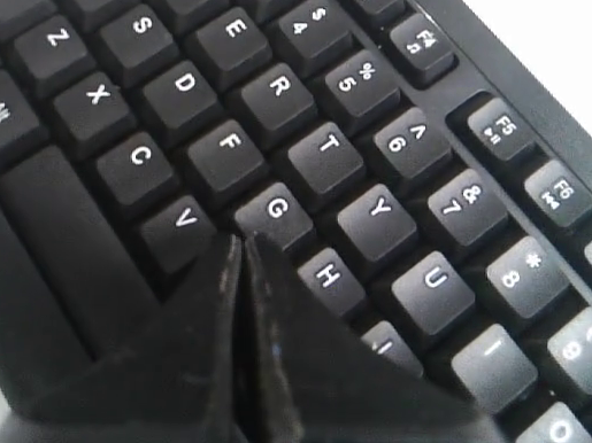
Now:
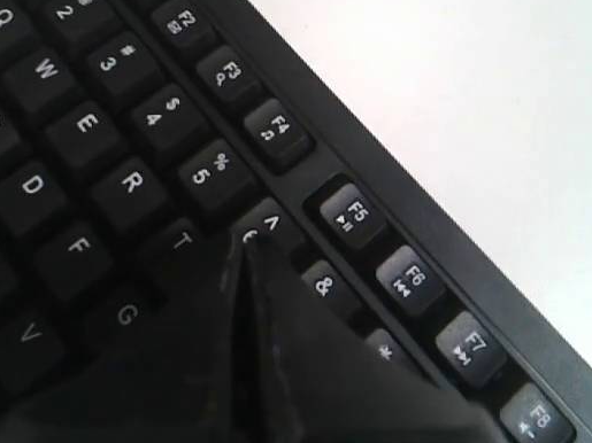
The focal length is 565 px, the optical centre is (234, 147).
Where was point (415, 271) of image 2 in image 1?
[563, 185]
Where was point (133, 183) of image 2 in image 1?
[281, 86]
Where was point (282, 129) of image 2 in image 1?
[428, 43]
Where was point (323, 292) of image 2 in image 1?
[471, 199]
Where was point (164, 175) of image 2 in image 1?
[311, 81]
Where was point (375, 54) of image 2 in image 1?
out of view
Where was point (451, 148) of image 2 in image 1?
[578, 83]
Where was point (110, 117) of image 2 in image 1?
[257, 24]
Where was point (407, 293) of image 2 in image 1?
[556, 205]
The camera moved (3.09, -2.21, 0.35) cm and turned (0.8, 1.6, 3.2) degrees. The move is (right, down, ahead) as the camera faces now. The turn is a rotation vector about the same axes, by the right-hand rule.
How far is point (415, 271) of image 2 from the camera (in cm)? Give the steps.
Match in image 1: (563, 185)
Lens distortion: small
Corrected for the turn = (563, 185) rotated by (-0.8, -1.6, -3.2) degrees = (544, 175)
Disparity in x = 544 - 415 = 129 px
Pixels from centre = 544 - 234 = 310 px
Depth = (focal length × move right - pixels from centre × move ahead) / disparity = (565 × 3.09 - 310 × 0.35) / 129 = (1745.85 - 108.5) / 129 = 1637.35 / 129 = 12.7 cm
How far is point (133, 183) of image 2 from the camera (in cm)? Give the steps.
Match in image 1: (281, 86)
Lens distortion: small
Corrected for the turn = (281, 86) rotated by (-0.8, -1.6, -3.2) degrees = (262, 92)
Disparity in x = 262 - 133 = 129 px
Pixels from centre = 262 - 234 = 28 px
Depth = (focal length × move right - pixels from centre × move ahead) / disparity = (565 × 3.09 - 28 × 0.35) / 129 = (1745.85 - 9.8) / 129 = 1736.05 / 129 = 13.5 cm
